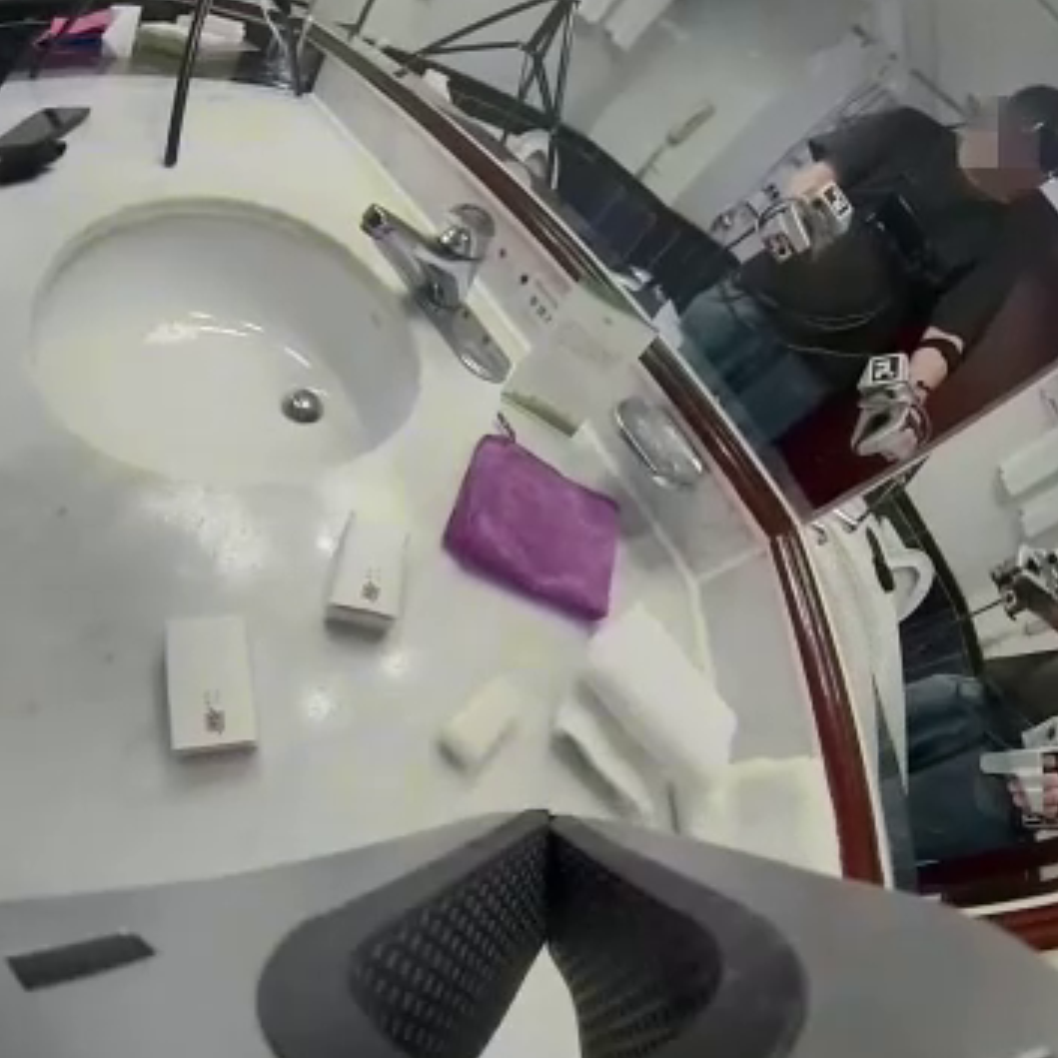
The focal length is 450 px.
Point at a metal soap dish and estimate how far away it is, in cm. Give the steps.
Location: (645, 442)
Opposite edges: (623, 399), (694, 484)
Span in the image = sqrt((694 - 623)^2 + (484 - 399)^2) = 111 px
Physical span: about 10.9 cm
Distance = focal length * physical span / span in the image = 450 * 10.9 / 111 = 44.2 cm
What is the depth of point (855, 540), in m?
1.047
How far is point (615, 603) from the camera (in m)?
0.411
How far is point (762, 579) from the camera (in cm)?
42.4
